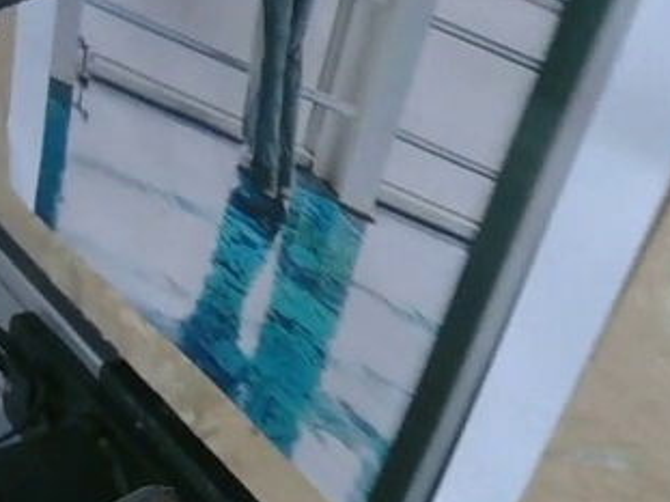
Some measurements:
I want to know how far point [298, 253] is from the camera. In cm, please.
32.5
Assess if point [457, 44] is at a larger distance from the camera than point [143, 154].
no
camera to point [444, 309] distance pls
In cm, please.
27.9
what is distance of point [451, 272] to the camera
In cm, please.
27.5
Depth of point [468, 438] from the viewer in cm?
28.1
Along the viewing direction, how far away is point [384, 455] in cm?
31.0
